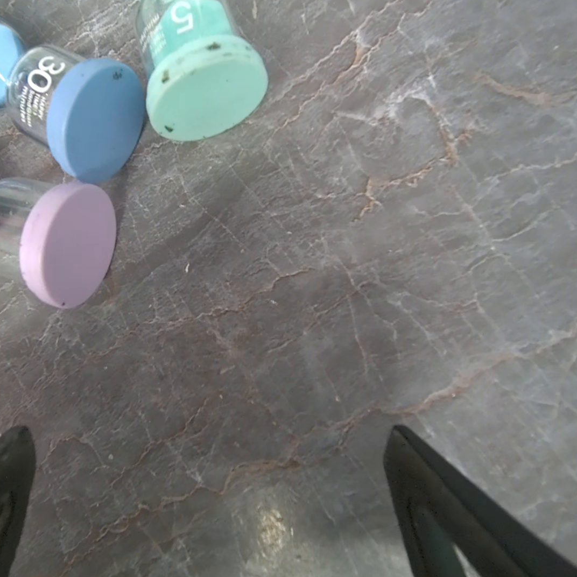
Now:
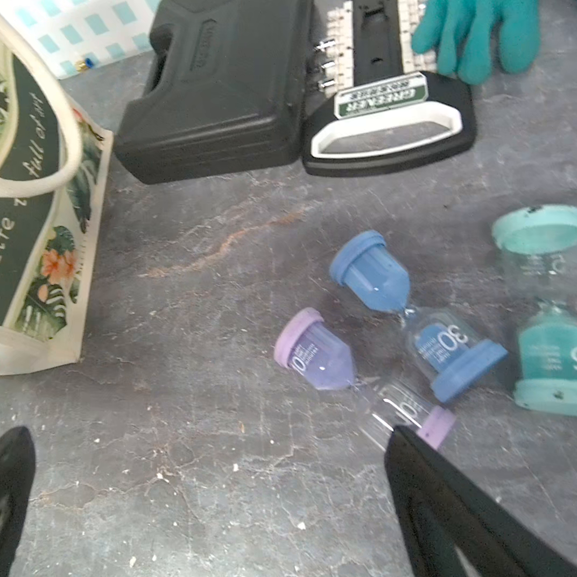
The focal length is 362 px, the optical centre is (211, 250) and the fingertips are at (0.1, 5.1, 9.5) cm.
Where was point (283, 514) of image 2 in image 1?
out of view
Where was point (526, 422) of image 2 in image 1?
[196, 161]
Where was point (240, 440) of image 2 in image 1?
out of view
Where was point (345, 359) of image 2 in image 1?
out of view
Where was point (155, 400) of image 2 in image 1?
out of view
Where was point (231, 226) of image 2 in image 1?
out of view
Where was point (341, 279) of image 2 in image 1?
out of view
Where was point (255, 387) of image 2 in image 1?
out of view
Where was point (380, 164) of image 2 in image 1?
out of view
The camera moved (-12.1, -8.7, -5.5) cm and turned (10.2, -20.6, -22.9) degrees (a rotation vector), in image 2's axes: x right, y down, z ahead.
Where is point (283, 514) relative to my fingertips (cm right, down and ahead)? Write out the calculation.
Same point in image 1: out of view, so can't triangulate
Estimated depth ~ 23.5 cm
Right of the camera ~ 4.7 cm
Down from the camera ~ 16.0 cm
Offset = (right, down, depth) - fingertips = (4.7, 16.0, 23.5) - (0.1, 5.1, 9.5) = (4.6, 10.9, 14.0) cm
Between the fingers? no
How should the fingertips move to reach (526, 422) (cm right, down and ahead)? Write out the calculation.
Same point in image 1: (196, 161)
Lens distortion: small
With the camera's turn undone = (196, 161) rotated by (-10.2, 20.6, 22.9) degrees = (351, 250)
Parallax in x = 351 - 526 = -175 px
Pixels from centre = 351 - 211 = 140 px
Depth = (focal length * move right - pixels from centre * move ahead) / parallax = (362 * (-12.1) - 140 * (-5.5)) / (-175) = (-4380.2 - (-770)) / (-175) = -3610.2 / (-175) = 20.6 cm
Right of the camera ~ 18.0 cm
Down from the camera ~ 9.2 cm
Offset = (right, down, depth) - fingertips = (18.0, 9.2, 20.6) - (0.1, 5.1, 9.5) = (17.9, 4.1, 11.1) cm
Between the fingers? no
